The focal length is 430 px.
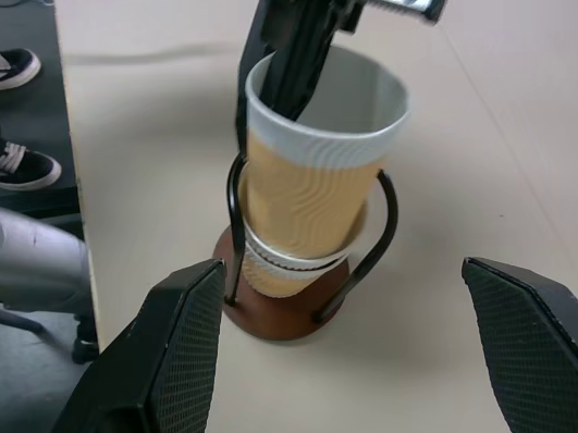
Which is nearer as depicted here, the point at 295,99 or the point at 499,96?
the point at 295,99

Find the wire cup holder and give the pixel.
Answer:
(284, 298)

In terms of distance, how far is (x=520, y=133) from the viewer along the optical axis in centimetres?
42.5

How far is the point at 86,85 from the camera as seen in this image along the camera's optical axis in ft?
1.21

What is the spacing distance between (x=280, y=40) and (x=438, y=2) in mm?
63

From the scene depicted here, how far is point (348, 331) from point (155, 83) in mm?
267

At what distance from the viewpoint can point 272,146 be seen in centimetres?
16.6

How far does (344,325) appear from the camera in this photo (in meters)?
0.31

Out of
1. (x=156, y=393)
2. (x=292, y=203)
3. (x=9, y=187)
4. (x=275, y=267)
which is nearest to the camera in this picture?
(x=156, y=393)

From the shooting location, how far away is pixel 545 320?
0.231ft

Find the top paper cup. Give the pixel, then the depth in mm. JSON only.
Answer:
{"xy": [323, 161], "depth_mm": 163}

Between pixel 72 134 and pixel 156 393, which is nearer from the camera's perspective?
pixel 156 393

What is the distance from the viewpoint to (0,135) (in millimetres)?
1042

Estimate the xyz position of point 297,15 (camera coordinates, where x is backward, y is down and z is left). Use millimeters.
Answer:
(-169, -79, -4)

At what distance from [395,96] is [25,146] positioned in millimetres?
1221

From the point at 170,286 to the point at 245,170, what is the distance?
14.0cm

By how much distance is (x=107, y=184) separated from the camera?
33.5 cm

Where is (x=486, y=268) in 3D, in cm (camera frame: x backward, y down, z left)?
(-9.5, 1.2, -4.4)

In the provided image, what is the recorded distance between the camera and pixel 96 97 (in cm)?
36.6
